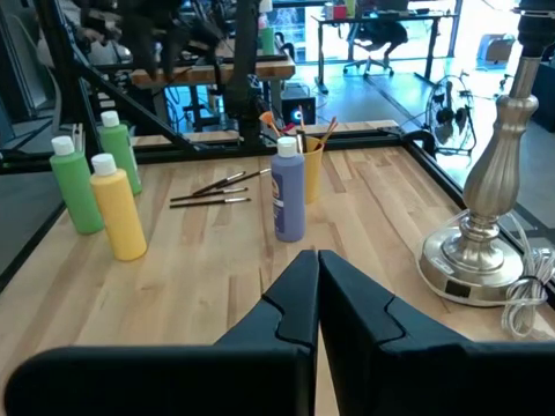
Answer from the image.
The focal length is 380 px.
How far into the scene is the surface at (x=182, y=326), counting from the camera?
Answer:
462 mm.
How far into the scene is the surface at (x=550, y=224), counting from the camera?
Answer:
1960 mm.
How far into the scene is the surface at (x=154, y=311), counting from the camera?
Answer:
487 mm.
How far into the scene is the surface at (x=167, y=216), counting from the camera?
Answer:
678 mm.
